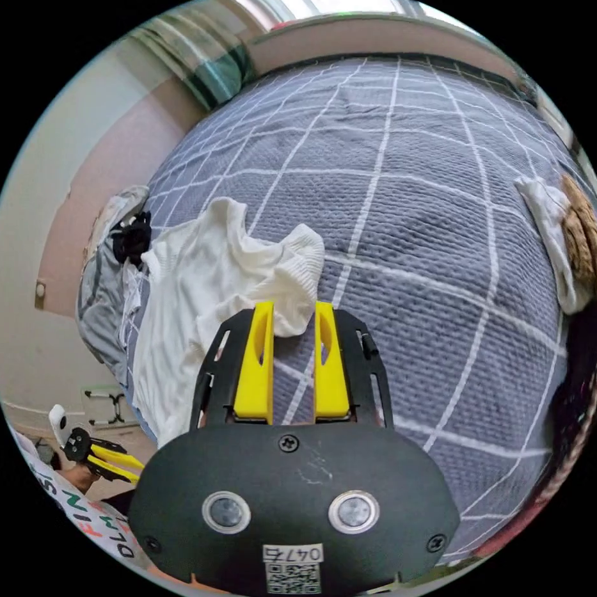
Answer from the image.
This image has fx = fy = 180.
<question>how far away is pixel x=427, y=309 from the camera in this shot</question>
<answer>17.7 cm</answer>
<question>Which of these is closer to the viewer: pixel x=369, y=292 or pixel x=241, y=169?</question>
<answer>Pixel x=369, y=292</answer>
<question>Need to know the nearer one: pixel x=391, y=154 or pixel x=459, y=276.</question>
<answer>Pixel x=459, y=276</answer>
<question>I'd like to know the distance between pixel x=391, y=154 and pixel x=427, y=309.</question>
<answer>28.1 cm</answer>
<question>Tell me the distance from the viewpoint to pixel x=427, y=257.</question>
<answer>18.6 cm</answer>
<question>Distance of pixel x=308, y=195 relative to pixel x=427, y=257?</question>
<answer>21.6 cm</answer>
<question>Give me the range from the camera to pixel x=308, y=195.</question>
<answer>28.3 cm</answer>
